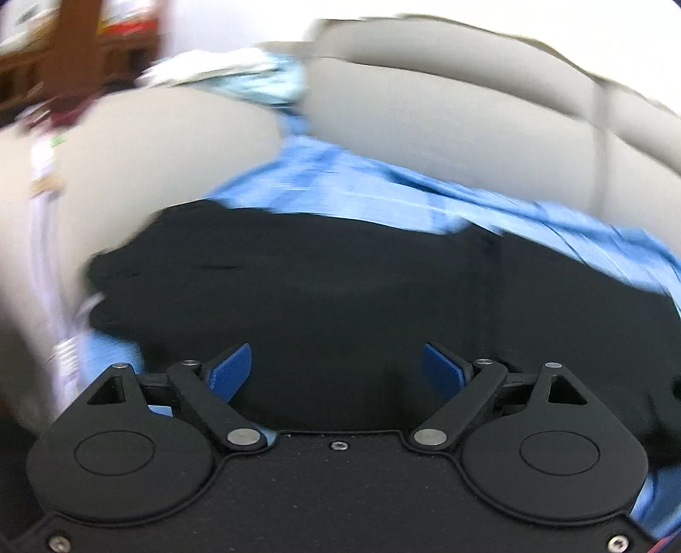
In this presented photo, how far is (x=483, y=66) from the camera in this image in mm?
500

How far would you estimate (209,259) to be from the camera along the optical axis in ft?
0.801

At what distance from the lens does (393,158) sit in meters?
0.573

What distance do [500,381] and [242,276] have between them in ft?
0.648

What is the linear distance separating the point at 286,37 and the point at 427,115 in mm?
630

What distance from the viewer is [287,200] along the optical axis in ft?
1.323

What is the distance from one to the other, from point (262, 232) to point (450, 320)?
0.174m

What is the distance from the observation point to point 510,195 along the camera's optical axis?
1.750 ft

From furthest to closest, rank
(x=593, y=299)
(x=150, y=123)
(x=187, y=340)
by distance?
(x=150, y=123) → (x=593, y=299) → (x=187, y=340)

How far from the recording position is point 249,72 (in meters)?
0.531

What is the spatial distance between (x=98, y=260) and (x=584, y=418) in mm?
330

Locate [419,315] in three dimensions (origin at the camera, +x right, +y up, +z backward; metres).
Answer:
(0.056, -0.034, -0.217)

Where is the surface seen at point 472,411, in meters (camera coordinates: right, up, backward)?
(0.033, -0.036, -0.067)

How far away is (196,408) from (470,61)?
70.2 centimetres

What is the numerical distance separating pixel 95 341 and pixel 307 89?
2.046 feet

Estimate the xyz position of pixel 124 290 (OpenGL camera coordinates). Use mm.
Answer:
(-169, -18, -206)

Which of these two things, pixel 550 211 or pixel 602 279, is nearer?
pixel 602 279

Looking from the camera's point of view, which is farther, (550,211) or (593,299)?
(550,211)

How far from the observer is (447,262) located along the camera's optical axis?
0.862 ft

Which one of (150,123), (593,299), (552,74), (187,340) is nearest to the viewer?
(187,340)

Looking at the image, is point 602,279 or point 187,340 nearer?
point 187,340

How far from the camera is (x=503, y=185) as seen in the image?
531 millimetres

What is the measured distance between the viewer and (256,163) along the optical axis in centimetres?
46.5
